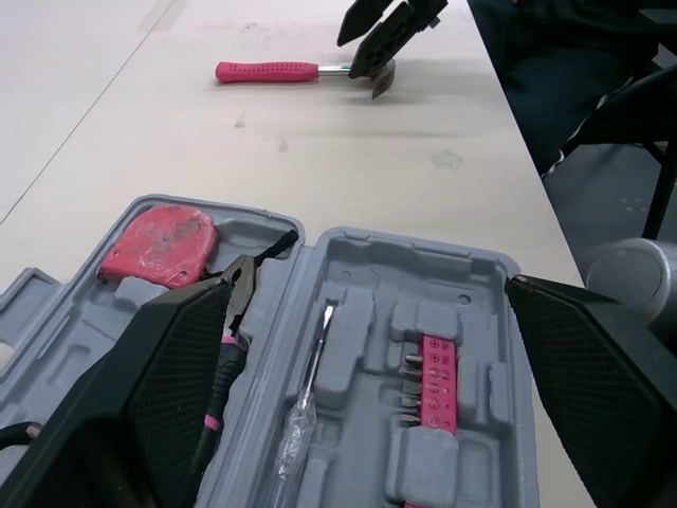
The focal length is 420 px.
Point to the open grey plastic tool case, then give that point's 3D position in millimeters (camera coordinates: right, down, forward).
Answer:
(475, 297), at (82, 27, 251)

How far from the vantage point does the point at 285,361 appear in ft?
0.672

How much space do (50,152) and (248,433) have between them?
0.344 metres

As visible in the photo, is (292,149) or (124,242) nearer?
(124,242)

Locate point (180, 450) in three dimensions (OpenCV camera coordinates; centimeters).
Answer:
(-2.7, 3.4, 7.0)

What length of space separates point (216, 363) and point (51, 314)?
0.183 meters

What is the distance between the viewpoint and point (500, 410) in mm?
192

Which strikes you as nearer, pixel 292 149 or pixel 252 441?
pixel 252 441

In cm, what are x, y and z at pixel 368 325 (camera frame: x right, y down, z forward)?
(1.6, 3.8, 22.3)

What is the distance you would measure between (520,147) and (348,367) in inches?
10.68

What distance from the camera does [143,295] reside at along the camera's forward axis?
0.764 ft

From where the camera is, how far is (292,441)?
0.184m

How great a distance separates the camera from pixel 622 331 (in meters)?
0.067

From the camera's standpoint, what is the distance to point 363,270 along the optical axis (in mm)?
267

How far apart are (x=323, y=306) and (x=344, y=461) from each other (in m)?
0.079

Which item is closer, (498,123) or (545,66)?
(498,123)

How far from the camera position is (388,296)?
0.250 metres

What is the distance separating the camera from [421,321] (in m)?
0.221
